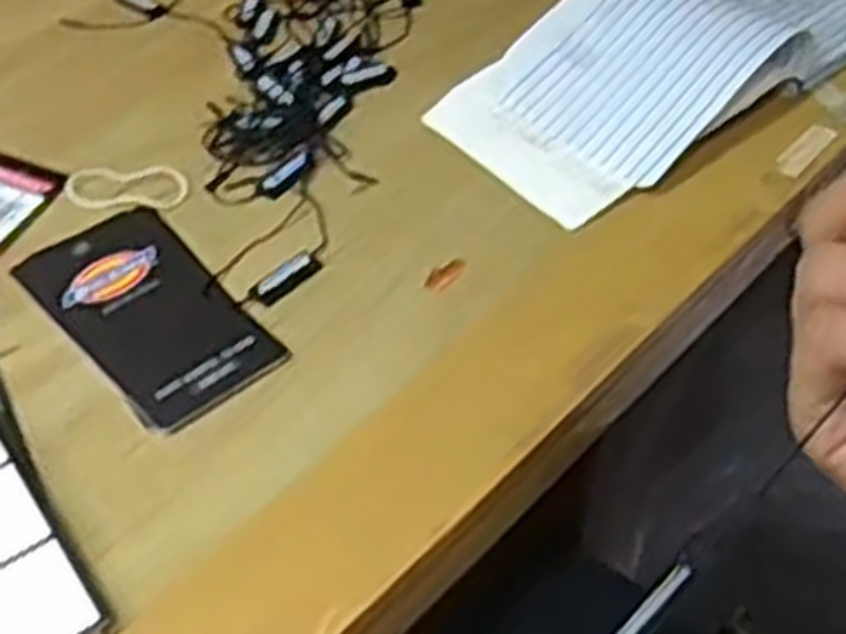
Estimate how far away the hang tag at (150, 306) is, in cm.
42.5
